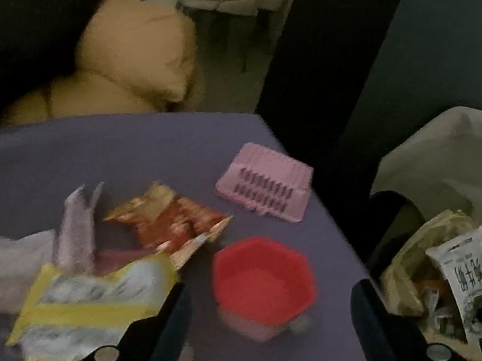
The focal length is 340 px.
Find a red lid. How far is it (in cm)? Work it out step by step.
Position in the image: (265, 282)
Endpoints: (213, 264), (314, 298)
Size in pixels = sqrt((314 - 213)^2 + (298 - 264)^2) = 107 px
True size ≈ 6.8 cm
Distance from the camera = focal length * true size / size in pixels = 340 * 6.8 / 107 = 21.6 cm
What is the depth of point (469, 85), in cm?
43.0
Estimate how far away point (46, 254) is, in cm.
20.0
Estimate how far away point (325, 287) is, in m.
0.26
